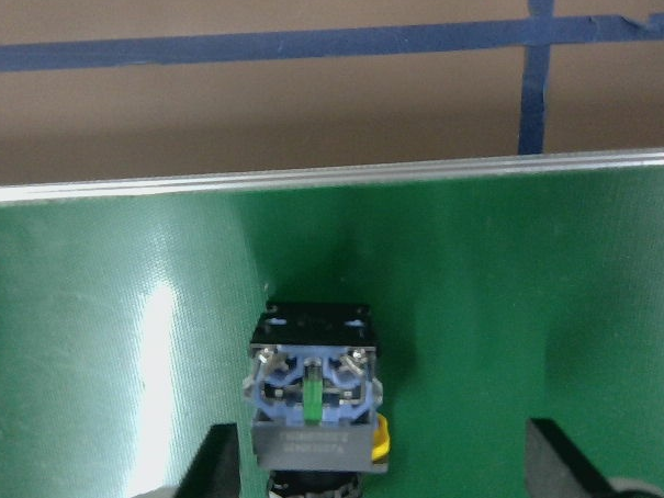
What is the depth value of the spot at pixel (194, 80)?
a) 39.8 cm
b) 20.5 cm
b

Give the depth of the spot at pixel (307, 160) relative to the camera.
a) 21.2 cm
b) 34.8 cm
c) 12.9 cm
a

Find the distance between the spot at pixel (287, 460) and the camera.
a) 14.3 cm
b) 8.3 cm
a

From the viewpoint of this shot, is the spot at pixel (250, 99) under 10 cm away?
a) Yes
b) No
b

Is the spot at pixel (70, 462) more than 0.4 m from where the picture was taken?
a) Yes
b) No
b

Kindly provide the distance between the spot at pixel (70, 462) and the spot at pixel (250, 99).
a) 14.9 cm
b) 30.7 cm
a

